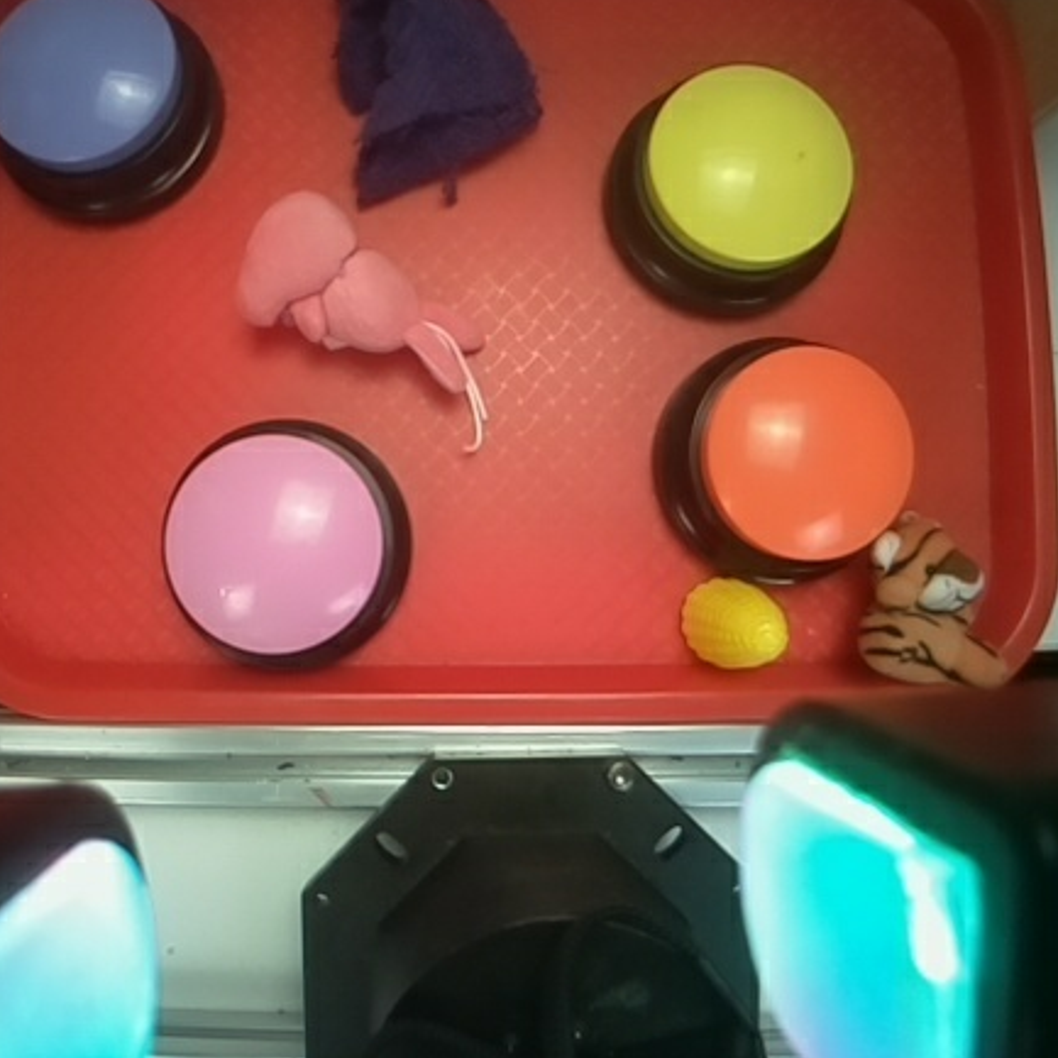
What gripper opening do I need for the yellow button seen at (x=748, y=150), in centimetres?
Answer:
6.7
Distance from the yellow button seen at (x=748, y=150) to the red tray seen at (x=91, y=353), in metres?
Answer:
0.235
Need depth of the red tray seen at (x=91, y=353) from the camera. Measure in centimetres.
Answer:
28.5
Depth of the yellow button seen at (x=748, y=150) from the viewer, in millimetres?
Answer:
254
